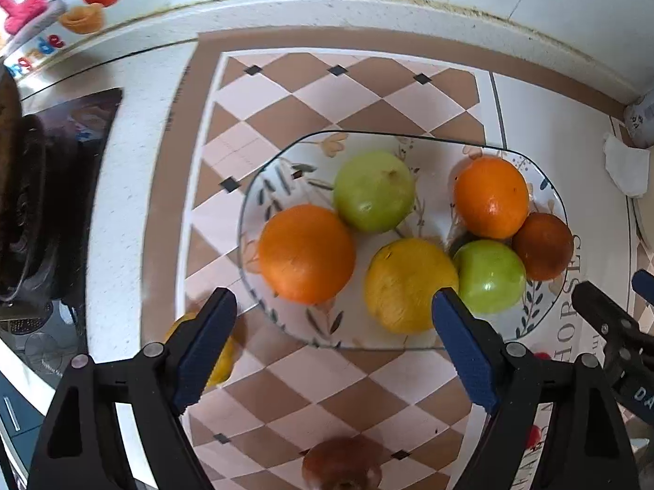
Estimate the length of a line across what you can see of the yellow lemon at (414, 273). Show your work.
Actual size ≈ 5.7 cm
Opposite edges: (380, 324), (434, 245)
Apparent size = √((434 - 380)² + (324 - 245)²) = 96 px
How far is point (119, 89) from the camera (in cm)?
25.5
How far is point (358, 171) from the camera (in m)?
0.170
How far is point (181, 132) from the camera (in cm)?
24.3
